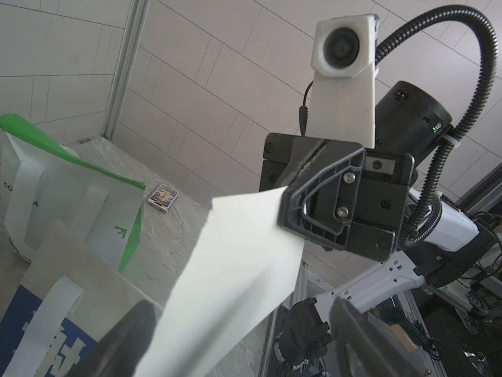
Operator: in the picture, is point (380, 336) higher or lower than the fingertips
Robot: lower
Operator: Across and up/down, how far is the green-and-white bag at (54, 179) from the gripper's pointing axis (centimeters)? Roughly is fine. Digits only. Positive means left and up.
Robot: (26, -8)
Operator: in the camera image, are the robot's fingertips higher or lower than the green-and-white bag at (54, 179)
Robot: lower
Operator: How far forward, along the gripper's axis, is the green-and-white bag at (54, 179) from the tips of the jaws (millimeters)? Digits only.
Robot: 232
